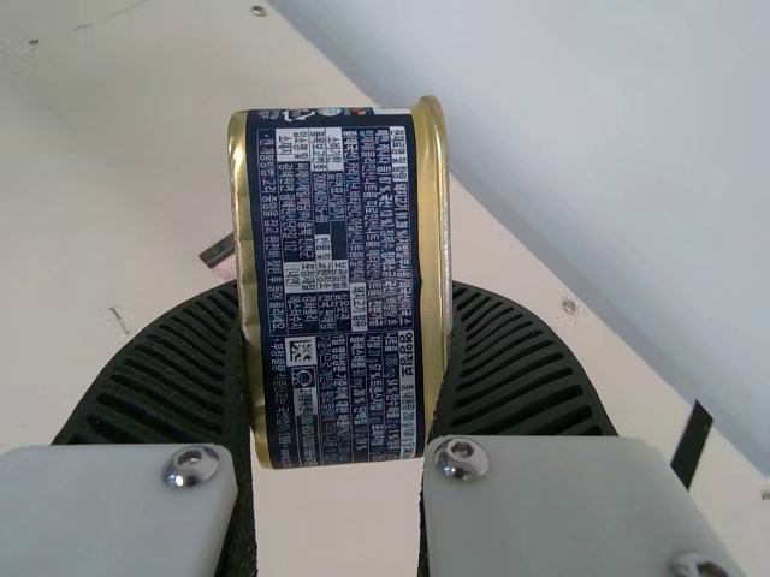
I'm wondering whether the can at column 341, row 197 is less wide than 3.4 inches. Write 1 for yes and 0 for no.
=> 1
